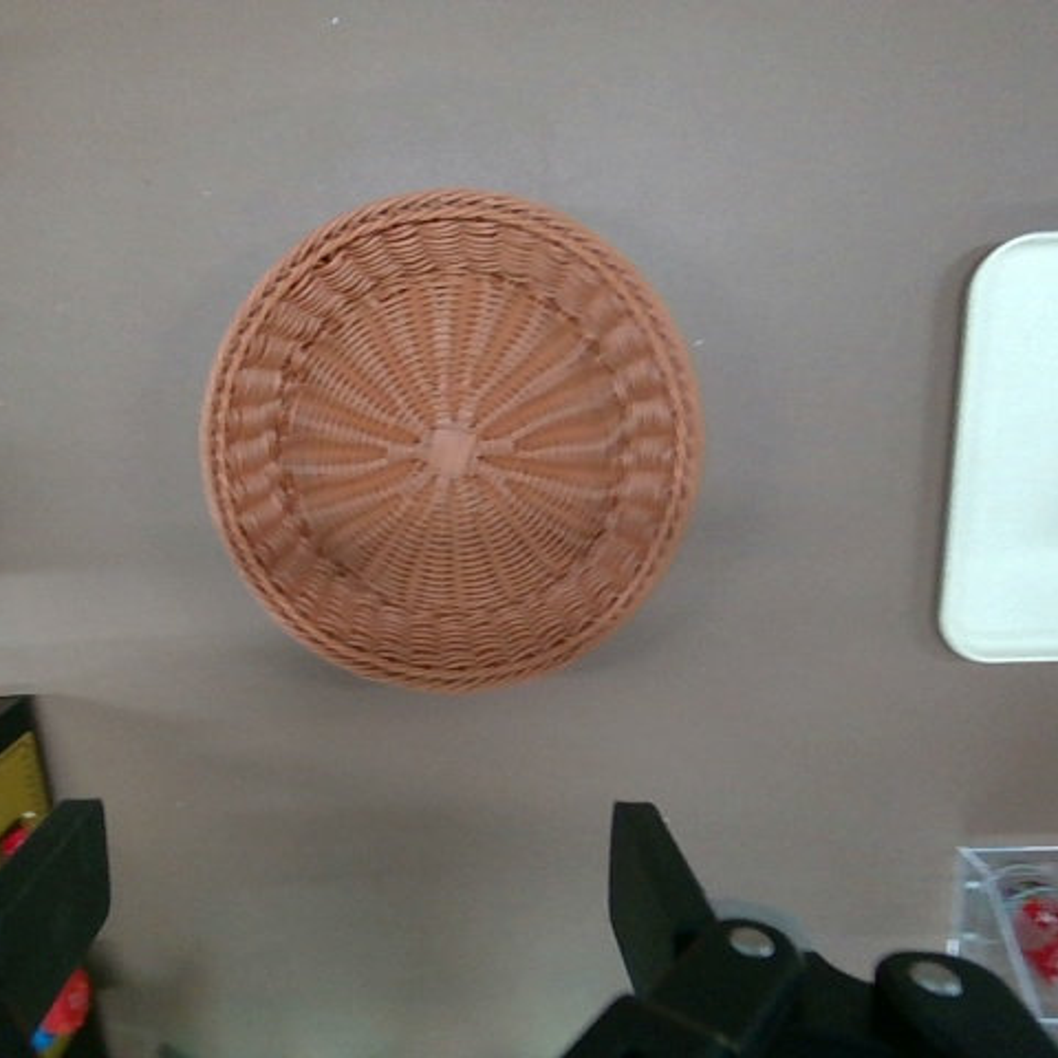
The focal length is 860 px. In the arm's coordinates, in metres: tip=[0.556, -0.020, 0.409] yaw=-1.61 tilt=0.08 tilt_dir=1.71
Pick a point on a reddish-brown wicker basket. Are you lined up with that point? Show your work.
Reddish-brown wicker basket: at (455, 417)
Going straight down, the gripper lands at: (455, 511)
Offset right in the picture ≈ 0.000 m
Offset up in the picture ≈ 0.060 m
Picture right, in the arm's axes = (cos(yaw), sin(yaw)) = (cos(-1.61), sin(-1.61)) = (-0.039, -0.999)
Picture up, in the arm's axes = (-sin(yaw), cos(yaw)) = (0.999, -0.039)
Move = offset right × picture right + offset up × picture up = 0.000 × (-0.039, -0.999) + 0.060 × (0.999, -0.039) = (0.060, -0.002) m
New position = tip + move = (0.556, -0.020) + (0.060, -0.002) = (0.616, -0.022) m
Distance to move = √(0.060² + (-0.002)²) = 0.060 m
Lined up (within 0.02 m)? 0.060 ≥ 0.02, so no
